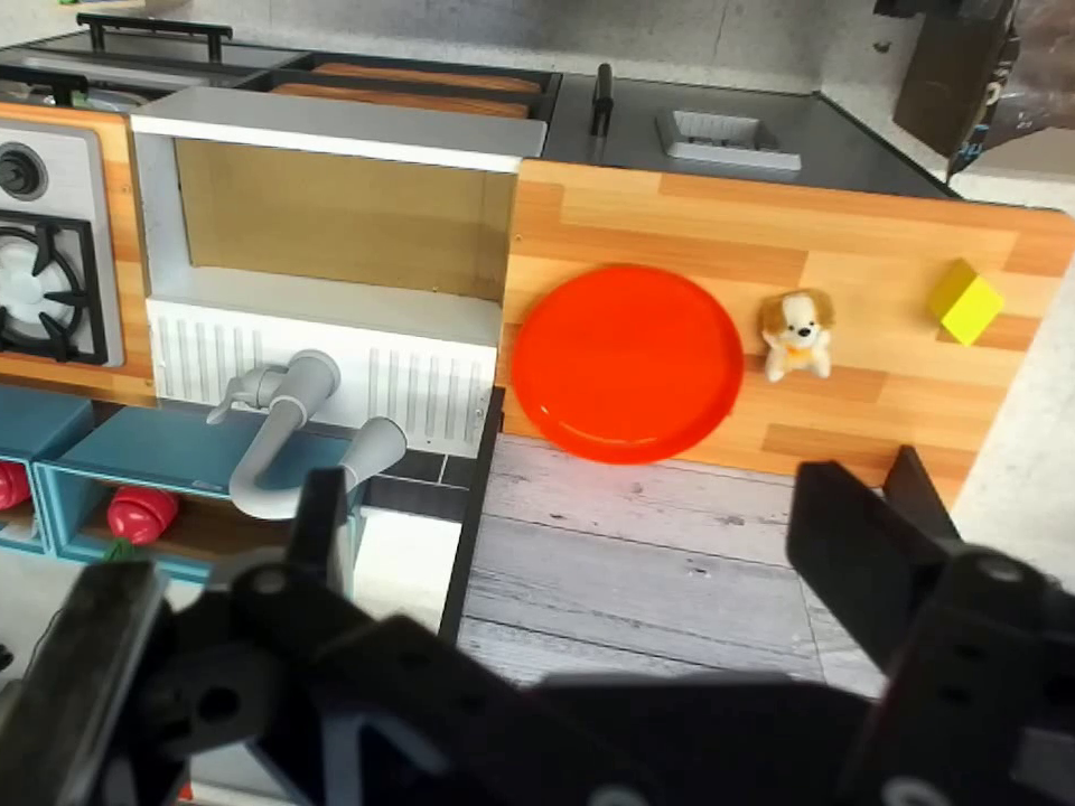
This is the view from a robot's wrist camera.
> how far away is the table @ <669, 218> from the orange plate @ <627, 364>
~12.6 cm
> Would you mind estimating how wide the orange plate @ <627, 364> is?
My estimate is 19.1 cm.
